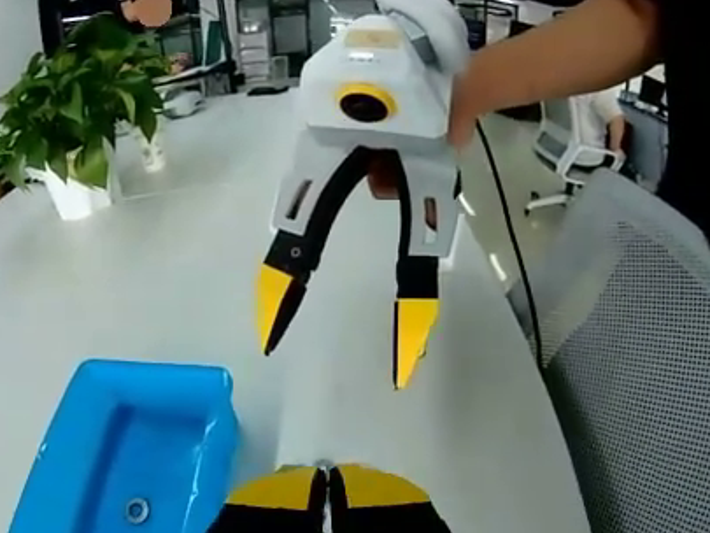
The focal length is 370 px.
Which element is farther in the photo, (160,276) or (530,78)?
(160,276)

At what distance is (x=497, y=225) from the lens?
2031mm

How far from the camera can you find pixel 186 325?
12.34 inches

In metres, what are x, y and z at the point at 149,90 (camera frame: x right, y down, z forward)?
(-0.305, -0.281, 0.459)

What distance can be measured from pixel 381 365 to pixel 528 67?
0.866 feet

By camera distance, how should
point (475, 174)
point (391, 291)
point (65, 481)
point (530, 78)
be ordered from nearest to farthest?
point (65, 481) → point (530, 78) → point (391, 291) → point (475, 174)

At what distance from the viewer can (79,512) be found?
0.495 ft

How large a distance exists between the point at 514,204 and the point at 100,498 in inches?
96.11

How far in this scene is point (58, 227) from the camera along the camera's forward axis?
502 millimetres

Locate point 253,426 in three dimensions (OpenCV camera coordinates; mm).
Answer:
(-69, 110, 231)

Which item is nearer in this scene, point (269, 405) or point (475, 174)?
point (269, 405)

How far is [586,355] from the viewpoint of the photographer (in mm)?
258

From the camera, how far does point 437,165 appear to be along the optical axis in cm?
19.8

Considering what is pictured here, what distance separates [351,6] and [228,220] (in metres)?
5.466

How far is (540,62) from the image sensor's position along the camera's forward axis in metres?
0.233

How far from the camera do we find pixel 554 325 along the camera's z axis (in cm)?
30.6

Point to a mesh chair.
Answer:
(686, 402)

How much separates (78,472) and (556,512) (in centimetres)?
32.0
